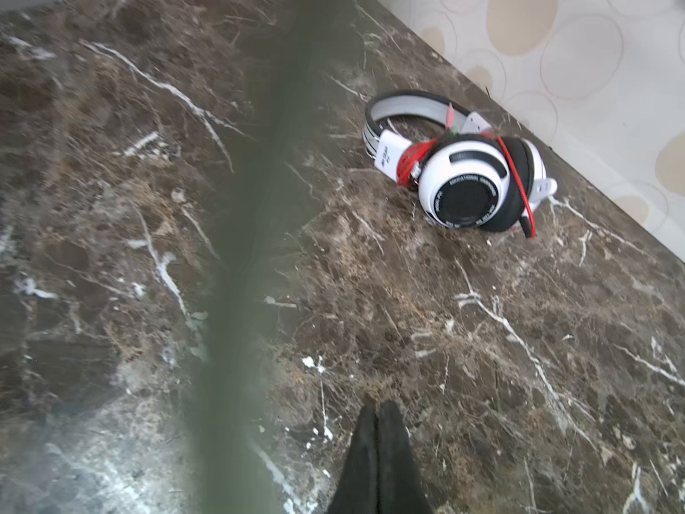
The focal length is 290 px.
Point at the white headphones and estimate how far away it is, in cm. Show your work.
Pixel: (481, 183)
Opposite edges: (365, 122), (536, 207)
Apparent size = √((536 - 365)² + (207 - 122)²) = 191 px
Physical size ≈ 20.7 cm
Depth = focal length × physical size / apparent size = 290 × 20.7 / 191 = 31.4 cm
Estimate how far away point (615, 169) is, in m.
0.48
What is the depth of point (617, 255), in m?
0.42
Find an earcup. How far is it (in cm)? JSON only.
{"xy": [507, 216], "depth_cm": 31.4}
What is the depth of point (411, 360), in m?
0.28
